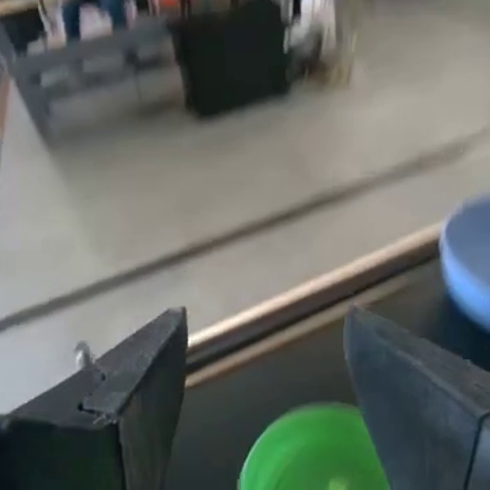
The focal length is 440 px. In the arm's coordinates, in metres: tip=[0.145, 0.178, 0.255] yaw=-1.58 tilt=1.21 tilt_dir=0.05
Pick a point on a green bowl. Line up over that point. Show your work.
Green bowl: pixel (312, 449)
Going straight down, the gripper lands: below the image
Offset right in the image ≈ 0.015 m
Offset up in the image ≈ 0.079 m
Image right, in the arm's axes = (cos(yaw), sin(yaw)) = (cos(-1.58), sin(-1.58)) = (-0.009, -1.000)
Image up, in the arm's axes = (-sin(yaw), cos(yaw)) = (1.000, -0.009)
Move = offset right × image right + offset up × image up = 0.015 × (-0.009, -1.000) + 0.079 × (1.000, -0.009) = (0.079, -0.016) m
Target = tip + move = (0.145, 0.178) + (0.079, -0.016) = (0.224, 0.162) m
Distance to move = √(0.079² + (-0.016)²) = 0.081 m
Lined up before the move (within 0.02 m)? 0.081 ≥ 0.02, so no
